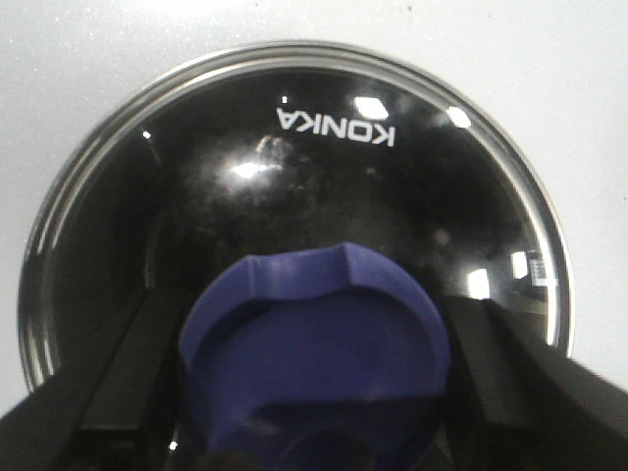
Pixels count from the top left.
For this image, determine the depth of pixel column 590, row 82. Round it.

roughly 24 centimeters

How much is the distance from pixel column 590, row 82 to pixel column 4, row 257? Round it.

roughly 30 centimeters

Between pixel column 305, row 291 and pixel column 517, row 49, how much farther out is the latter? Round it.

roughly 15 centimeters

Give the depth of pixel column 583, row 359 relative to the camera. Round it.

roughly 25 centimeters

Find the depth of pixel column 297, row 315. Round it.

roughly 9 centimeters

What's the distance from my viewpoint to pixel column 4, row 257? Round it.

roughly 23 centimeters

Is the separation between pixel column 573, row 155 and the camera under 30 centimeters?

yes

